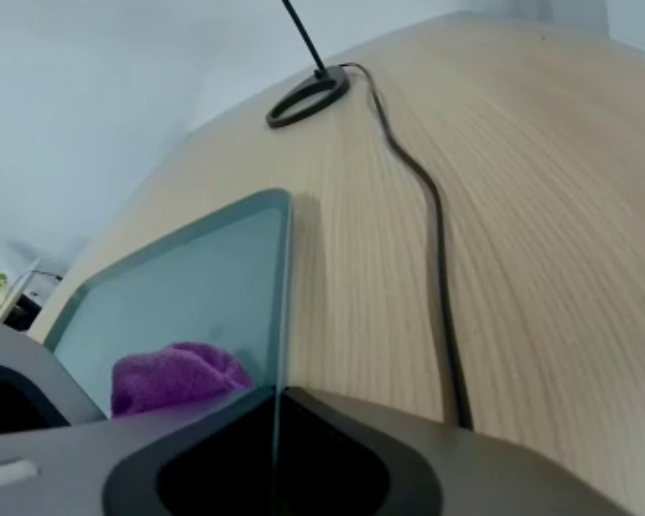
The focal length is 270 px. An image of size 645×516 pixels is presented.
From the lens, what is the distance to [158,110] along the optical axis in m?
0.784

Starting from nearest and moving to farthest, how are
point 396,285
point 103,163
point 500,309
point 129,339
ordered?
point 500,309 → point 396,285 → point 129,339 → point 103,163

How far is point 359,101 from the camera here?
0.303 meters

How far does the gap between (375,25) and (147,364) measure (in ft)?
2.927

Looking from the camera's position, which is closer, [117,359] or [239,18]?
[117,359]

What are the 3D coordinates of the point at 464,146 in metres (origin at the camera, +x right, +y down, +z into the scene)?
(0.092, -0.071, 0.158)

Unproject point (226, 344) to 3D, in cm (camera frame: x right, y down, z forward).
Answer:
(-5.2, 4.8, 13.9)

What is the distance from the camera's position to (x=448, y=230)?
0.123 metres

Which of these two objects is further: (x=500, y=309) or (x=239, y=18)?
(x=239, y=18)

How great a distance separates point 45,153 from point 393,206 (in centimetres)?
159.0

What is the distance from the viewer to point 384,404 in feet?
0.281

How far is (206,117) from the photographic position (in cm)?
81.7

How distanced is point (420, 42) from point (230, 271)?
522 mm

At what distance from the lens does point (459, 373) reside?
0.267ft

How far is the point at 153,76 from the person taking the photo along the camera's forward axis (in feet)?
2.284

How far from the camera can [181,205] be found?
1.094ft

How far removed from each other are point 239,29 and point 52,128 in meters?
0.943

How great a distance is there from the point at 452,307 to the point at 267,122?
0.397 metres

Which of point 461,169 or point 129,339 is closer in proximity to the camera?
point 461,169

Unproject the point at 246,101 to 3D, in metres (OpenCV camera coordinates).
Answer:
(-0.223, -0.481, 0.736)

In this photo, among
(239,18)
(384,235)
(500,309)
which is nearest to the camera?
(500,309)

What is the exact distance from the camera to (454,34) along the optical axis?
0.365 metres

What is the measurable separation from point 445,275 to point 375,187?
0.083 metres
